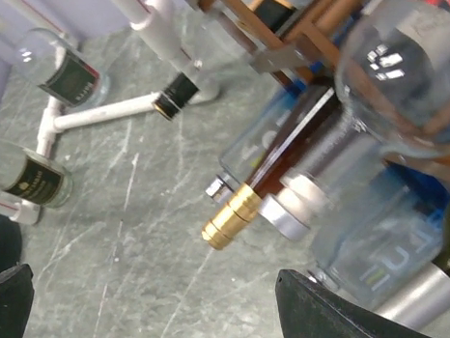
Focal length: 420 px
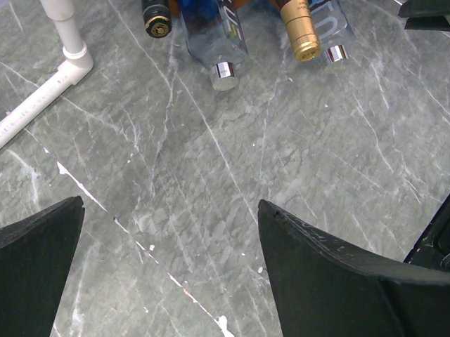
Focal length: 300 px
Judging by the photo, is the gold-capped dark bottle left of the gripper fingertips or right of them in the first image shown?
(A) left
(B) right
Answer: B
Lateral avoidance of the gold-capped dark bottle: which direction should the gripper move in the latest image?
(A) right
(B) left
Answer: A
